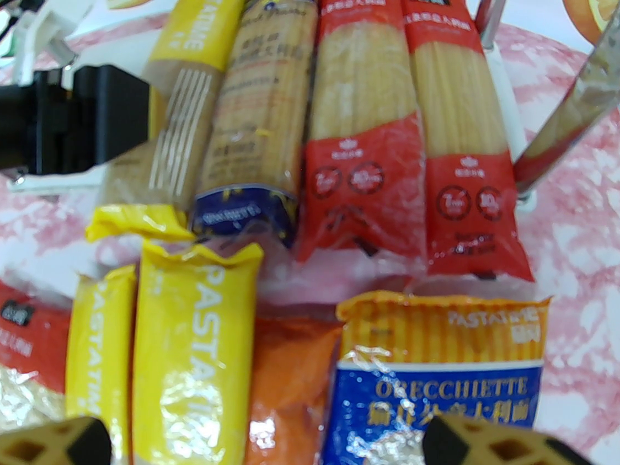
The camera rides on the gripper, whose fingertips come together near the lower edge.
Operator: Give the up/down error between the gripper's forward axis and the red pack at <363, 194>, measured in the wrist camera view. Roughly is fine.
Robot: I'd say 3 cm up.
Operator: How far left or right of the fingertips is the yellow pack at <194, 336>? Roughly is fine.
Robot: For the yellow pack at <194, 336>: 5 cm to the left.
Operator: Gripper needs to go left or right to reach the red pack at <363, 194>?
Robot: Right, as far as I can tell.
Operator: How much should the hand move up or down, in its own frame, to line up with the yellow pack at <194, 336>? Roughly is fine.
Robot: The up/down move of the end effector in its own frame that lines it up with the yellow pack at <194, 336> is 5 cm down.
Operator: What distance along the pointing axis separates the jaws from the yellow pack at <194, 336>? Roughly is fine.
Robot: The yellow pack at <194, 336> is 12 cm ahead.
